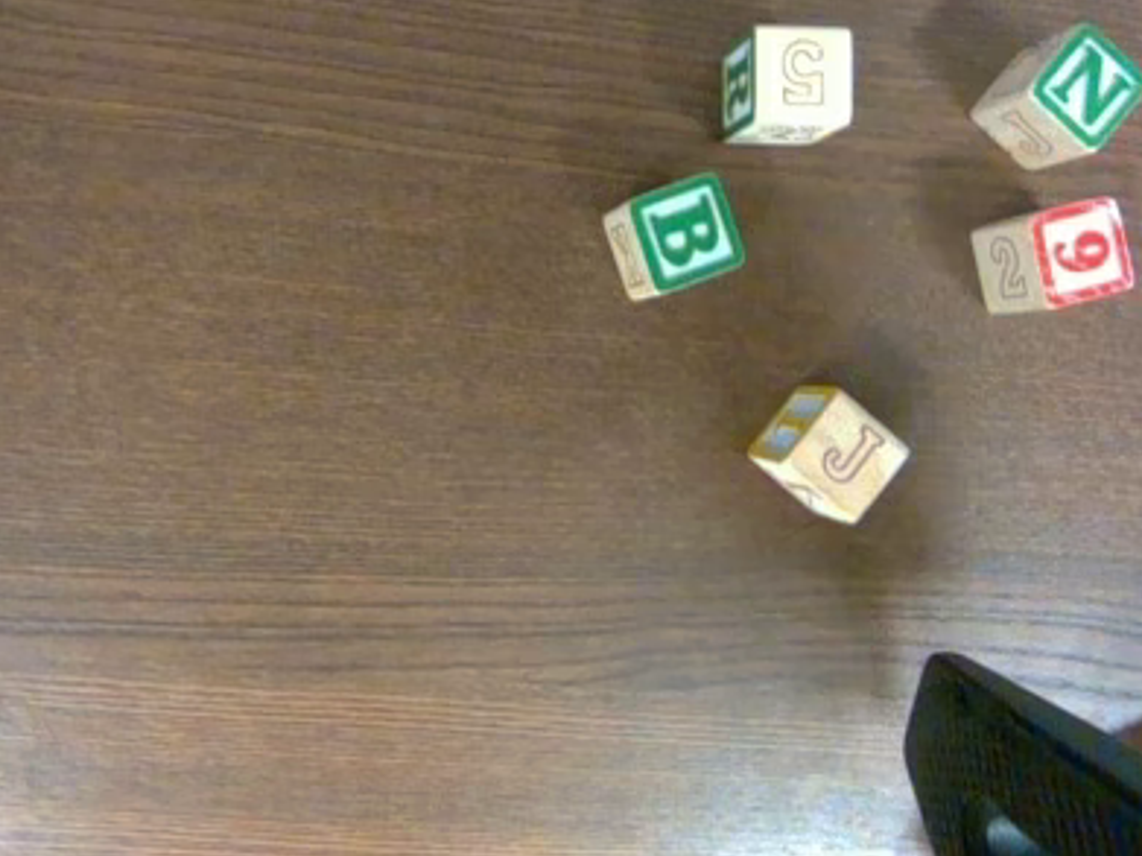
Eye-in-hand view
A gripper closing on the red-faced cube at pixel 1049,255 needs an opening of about 29 mm.
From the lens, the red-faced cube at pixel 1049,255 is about 294 mm away.
